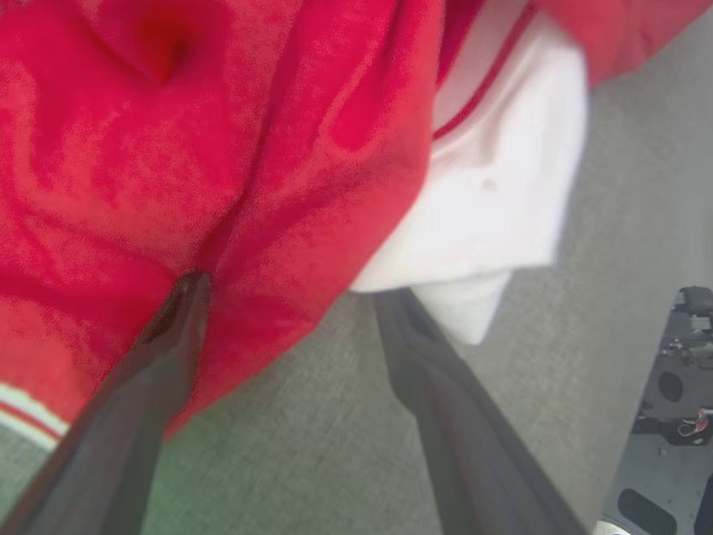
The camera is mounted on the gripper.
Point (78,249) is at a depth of 82mm.
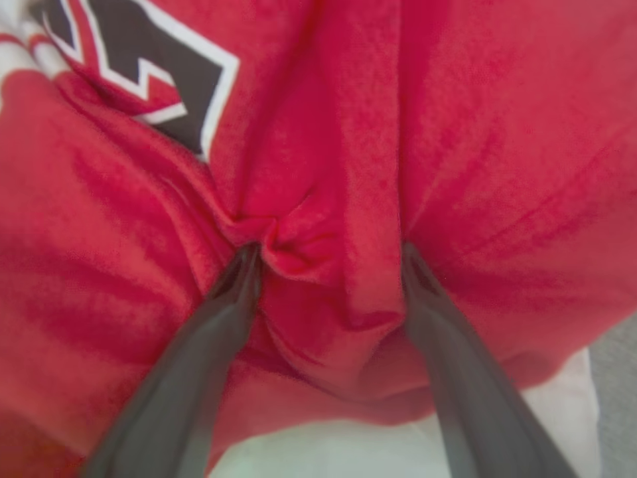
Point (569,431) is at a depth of 96mm.
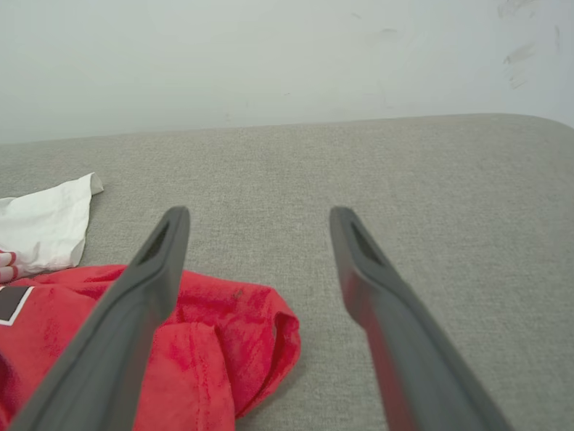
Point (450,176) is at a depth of 348mm.
